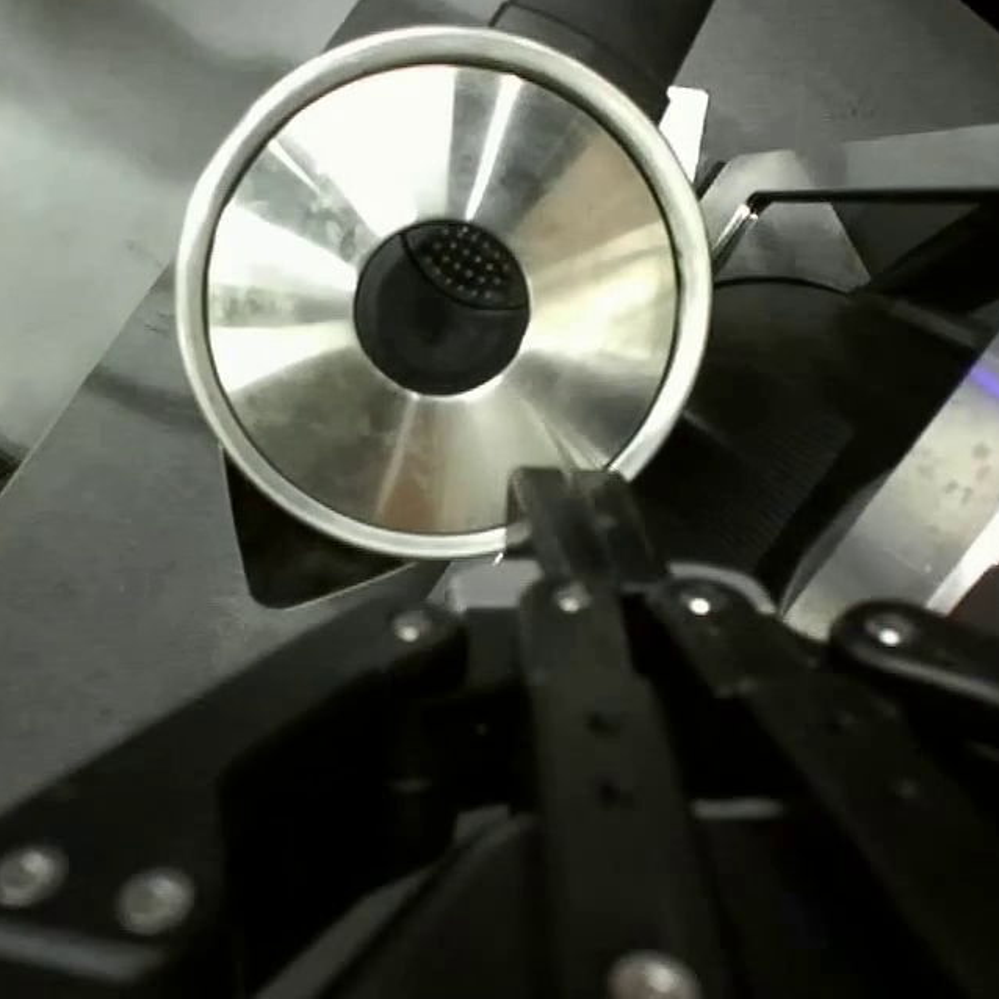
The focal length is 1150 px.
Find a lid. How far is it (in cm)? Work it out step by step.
Pixel: (442, 265)
Opposite edges: (208, 418), (672, 153)
Size in the image = √((672 - 208)² + (418 - 153)²) = 534 px
Actual size ≈ 11.6 cm
Depth = focal length · actual size / size in the image = 1150 · 11.6 / 534 = 25.0 cm
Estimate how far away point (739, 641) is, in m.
0.119
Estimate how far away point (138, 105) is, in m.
1.333
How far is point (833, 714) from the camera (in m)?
0.099
